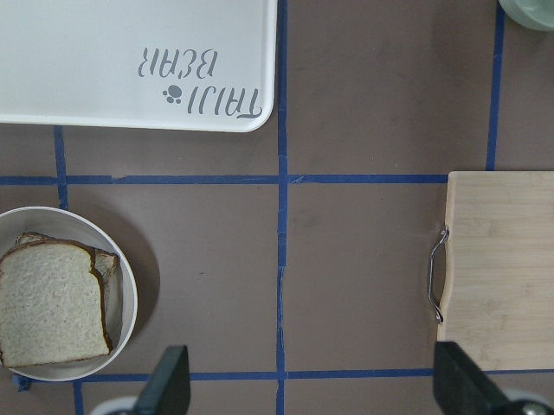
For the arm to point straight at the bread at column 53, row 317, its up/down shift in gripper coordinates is 0.081 metres down.
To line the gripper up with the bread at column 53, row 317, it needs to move 0.248 metres left.
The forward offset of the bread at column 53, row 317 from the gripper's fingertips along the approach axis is 0.252 metres.
